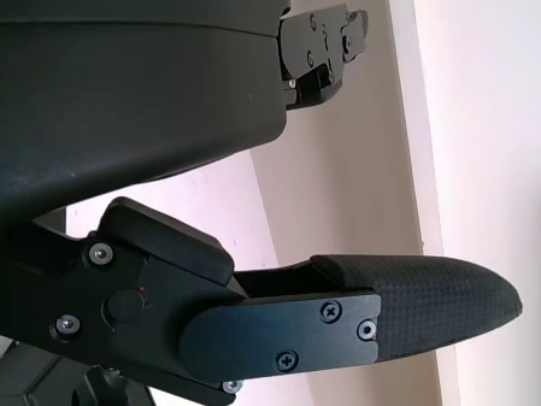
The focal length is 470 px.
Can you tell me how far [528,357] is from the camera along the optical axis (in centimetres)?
47.5

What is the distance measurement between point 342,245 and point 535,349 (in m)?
0.21

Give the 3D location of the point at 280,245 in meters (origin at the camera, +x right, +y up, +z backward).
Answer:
(0.010, -0.045, -0.505)

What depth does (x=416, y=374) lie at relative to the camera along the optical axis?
522 millimetres

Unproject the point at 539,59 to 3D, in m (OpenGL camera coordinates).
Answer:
(0.214, 0.114, -0.396)

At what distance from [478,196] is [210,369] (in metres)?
0.41

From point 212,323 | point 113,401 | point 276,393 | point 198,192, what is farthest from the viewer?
point 276,393

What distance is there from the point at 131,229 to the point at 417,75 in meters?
0.37

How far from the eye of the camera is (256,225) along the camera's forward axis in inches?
18.63

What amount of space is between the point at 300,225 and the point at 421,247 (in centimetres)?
12.0

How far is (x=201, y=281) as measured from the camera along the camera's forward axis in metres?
0.08

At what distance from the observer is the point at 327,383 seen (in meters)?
0.55

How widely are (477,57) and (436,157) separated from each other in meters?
0.09

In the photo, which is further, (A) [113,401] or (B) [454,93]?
(B) [454,93]

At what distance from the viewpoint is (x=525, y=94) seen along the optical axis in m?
0.41

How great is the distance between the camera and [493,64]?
0.40 meters

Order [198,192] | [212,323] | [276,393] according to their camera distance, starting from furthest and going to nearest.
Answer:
[276,393] > [198,192] > [212,323]

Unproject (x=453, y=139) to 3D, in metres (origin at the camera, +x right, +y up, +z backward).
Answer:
(0.160, 0.055, -0.426)

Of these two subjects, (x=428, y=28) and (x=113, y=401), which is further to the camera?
(x=428, y=28)

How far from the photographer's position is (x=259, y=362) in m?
0.08

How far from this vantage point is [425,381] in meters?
0.52

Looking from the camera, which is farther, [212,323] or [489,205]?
[489,205]

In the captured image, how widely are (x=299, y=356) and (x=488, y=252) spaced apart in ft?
1.38
